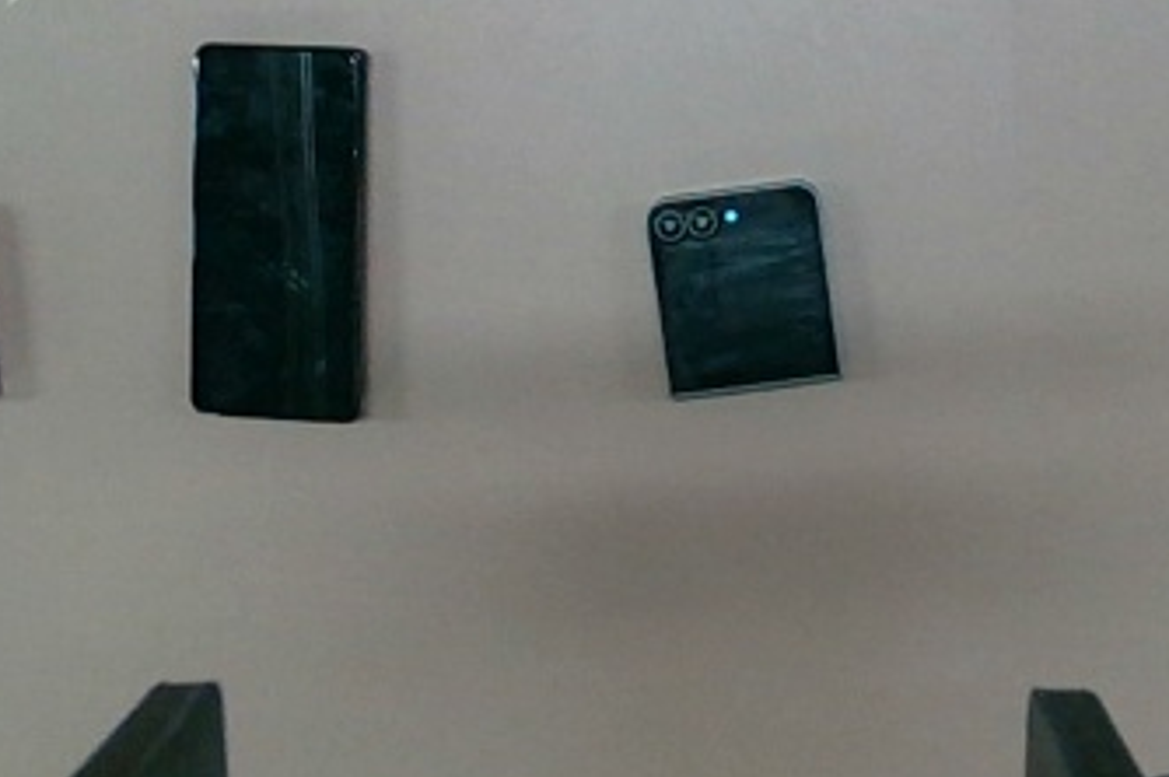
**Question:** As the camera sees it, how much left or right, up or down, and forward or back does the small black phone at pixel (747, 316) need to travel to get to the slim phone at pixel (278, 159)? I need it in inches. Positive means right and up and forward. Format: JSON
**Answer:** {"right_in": -7.6, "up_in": 2.6, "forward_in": -0.2}

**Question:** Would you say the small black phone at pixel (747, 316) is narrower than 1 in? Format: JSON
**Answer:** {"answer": false}

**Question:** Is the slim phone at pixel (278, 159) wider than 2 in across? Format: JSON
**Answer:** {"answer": true}

